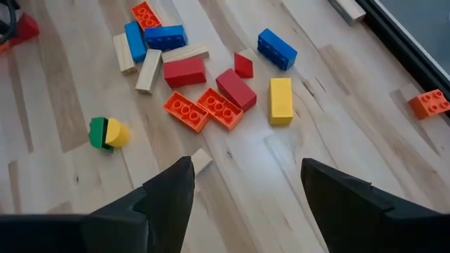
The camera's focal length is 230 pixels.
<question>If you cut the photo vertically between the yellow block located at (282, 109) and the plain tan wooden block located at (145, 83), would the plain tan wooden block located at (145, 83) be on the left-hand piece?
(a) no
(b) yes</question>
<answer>(b)</answer>
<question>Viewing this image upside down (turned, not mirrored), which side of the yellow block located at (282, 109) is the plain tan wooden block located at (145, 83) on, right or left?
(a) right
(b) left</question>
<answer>(a)</answer>
